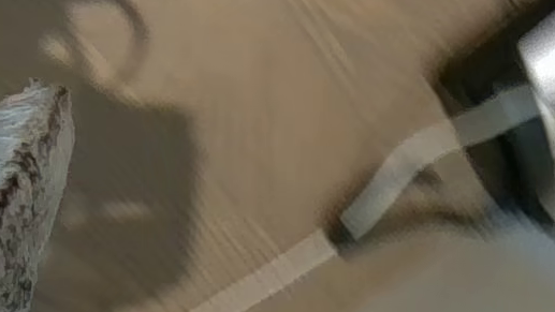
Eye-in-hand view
| closest between the spot at column 224, row 243 and the spot at column 274, row 10 | The spot at column 274, row 10. |
| closest between the spot at column 259, row 157 and the spot at column 360, row 276 | The spot at column 259, row 157. |
| closest between the spot at column 17, row 78 and the spot at column 304, row 300 | The spot at column 17, row 78. |
| 3D dist the spot at column 378, row 303 to the spot at column 224, row 243 | 22 cm. |
| camera range to the spot at column 378, row 303 | 78 cm. |
